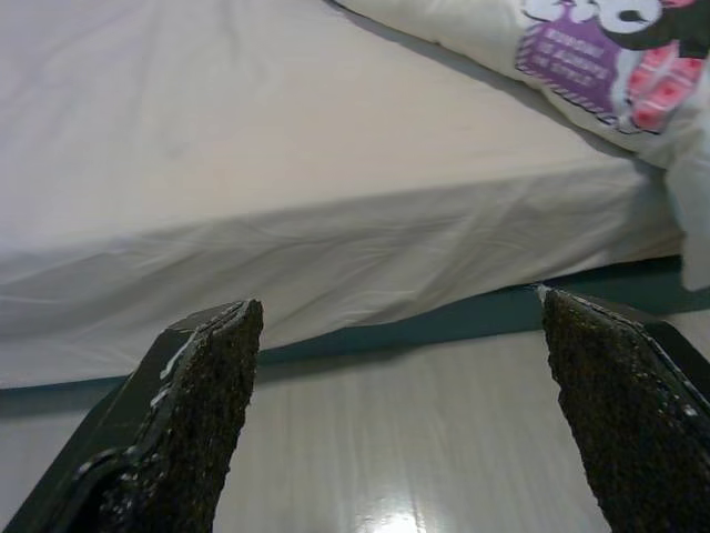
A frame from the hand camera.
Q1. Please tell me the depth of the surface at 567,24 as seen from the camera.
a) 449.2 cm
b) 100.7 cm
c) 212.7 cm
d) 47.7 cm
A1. d)

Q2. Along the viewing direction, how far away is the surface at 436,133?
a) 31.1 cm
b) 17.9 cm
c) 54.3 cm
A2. c)

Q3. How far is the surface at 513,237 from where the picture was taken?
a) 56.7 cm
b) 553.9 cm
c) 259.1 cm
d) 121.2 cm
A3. a)

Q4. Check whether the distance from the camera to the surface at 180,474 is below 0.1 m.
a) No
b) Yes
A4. b)

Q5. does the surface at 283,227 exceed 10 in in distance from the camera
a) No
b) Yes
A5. b)

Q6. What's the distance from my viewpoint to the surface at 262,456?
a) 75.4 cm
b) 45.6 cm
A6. a)

